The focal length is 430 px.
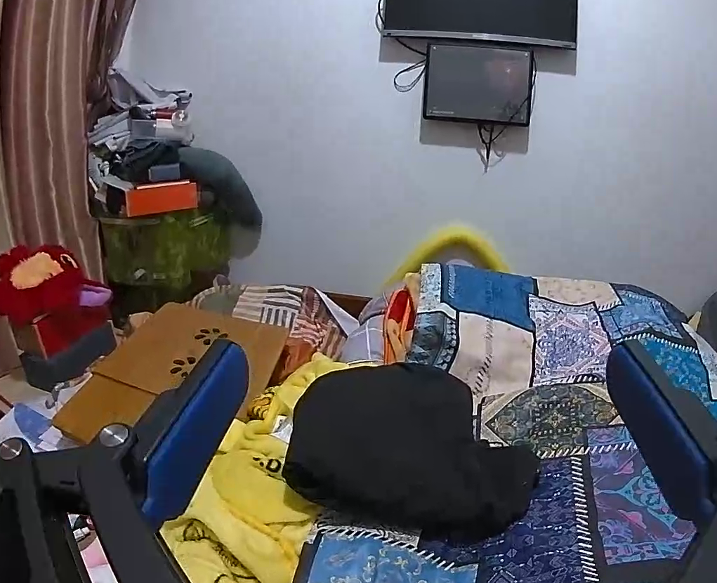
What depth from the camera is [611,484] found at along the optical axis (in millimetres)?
432

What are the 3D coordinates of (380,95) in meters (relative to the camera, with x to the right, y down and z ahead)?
(0.073, -0.757, 1.550)

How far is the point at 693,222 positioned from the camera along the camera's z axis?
1.378m

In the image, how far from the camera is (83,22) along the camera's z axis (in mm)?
1295

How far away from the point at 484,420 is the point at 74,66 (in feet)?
6.232

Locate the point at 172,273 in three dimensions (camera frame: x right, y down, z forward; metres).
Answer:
(-0.709, -0.045, 1.532)

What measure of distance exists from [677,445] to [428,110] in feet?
5.121

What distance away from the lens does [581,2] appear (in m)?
1.197

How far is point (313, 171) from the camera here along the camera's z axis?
5.688 feet

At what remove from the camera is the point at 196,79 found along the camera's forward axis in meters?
1.723

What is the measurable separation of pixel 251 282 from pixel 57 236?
93.3cm

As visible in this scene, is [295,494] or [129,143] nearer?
[295,494]

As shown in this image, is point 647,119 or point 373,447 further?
point 647,119

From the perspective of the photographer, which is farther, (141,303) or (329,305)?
(141,303)

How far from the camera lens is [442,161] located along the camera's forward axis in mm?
1586

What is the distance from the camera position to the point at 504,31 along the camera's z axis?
1.272m

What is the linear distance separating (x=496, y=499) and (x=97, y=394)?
676 millimetres

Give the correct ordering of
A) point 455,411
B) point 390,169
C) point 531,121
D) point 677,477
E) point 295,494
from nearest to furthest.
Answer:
point 677,477
point 295,494
point 455,411
point 531,121
point 390,169

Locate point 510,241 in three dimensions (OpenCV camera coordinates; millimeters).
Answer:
(603, -190, 1630)

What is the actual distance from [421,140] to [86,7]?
162.4 cm

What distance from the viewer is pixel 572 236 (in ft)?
5.093

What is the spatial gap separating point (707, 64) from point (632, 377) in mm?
1893

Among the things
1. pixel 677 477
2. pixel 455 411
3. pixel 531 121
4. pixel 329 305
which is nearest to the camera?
pixel 677 477
